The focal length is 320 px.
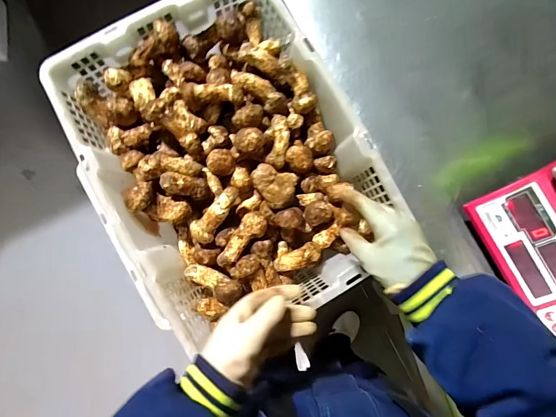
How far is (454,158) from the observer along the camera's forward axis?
0.50m

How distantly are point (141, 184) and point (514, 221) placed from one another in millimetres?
518

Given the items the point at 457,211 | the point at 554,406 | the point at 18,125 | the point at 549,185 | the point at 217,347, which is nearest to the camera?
the point at 554,406

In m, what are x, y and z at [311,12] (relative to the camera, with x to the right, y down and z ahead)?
(0.053, -0.308, 0.507)

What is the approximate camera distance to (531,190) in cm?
42.7

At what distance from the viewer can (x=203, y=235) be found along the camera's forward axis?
476mm

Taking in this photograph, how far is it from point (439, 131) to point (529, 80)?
6.66 inches

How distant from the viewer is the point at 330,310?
48.01 inches

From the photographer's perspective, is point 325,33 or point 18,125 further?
point 18,125

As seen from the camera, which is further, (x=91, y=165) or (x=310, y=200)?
(x=310, y=200)

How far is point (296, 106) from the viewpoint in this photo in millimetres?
491

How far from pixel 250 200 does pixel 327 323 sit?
0.85 metres

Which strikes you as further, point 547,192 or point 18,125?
point 18,125

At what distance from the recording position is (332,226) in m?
0.50

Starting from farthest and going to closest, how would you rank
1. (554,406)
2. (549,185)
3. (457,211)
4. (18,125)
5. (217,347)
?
(18,125) > (457,211) > (549,185) > (217,347) > (554,406)

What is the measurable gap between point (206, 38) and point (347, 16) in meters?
0.23

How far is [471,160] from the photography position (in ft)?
1.67

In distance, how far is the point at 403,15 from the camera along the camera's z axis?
20.16 inches

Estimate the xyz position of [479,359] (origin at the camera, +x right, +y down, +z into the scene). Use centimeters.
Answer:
(17.1, 12.8, 27.4)

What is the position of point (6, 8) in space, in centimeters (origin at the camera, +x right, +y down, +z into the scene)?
(-98.8, -73.0, 117.5)

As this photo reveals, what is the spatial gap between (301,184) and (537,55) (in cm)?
42.8

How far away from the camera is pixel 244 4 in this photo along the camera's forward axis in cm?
51.0

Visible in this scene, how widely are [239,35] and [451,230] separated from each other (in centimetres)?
43.8
